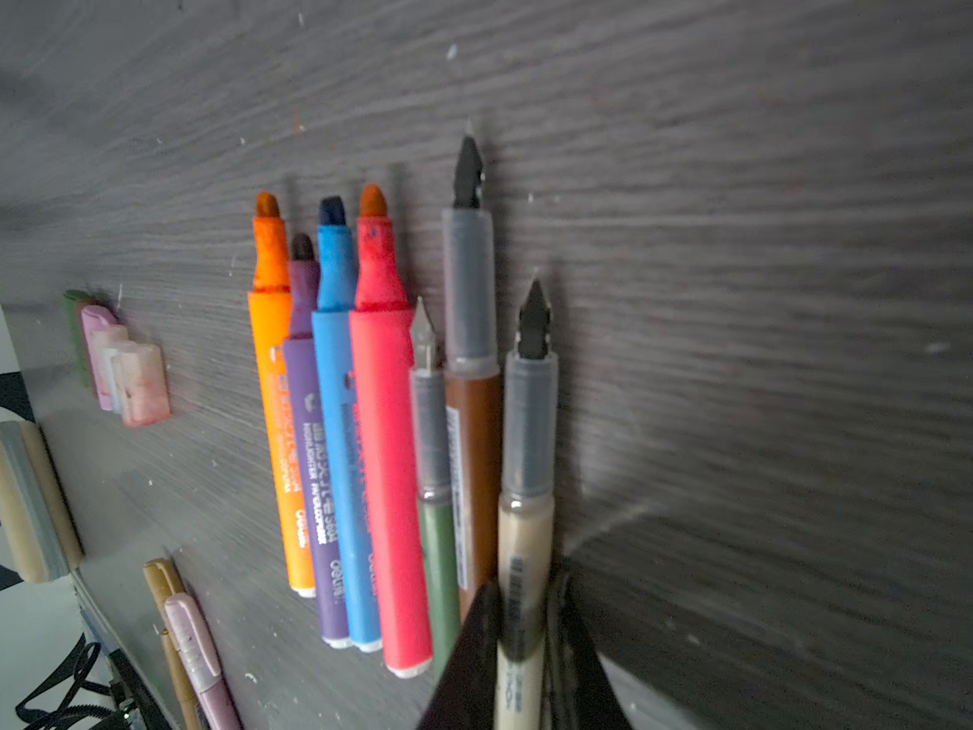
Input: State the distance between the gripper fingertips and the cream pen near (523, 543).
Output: 0.8 in
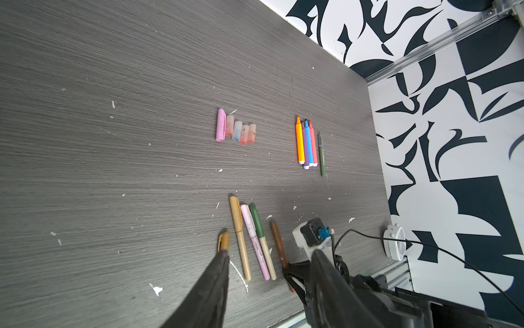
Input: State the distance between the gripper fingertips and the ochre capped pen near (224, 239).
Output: 9.2 in
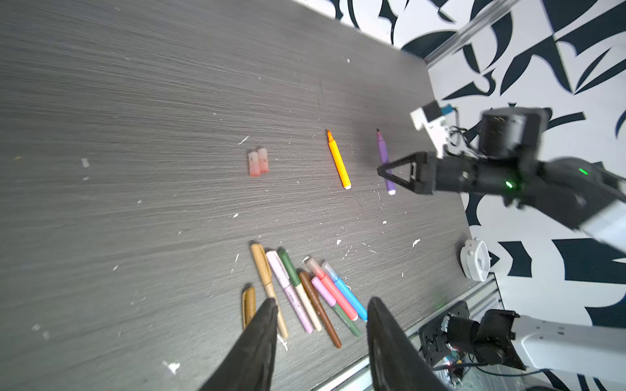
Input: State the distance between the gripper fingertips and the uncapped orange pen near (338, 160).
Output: 14.6 in
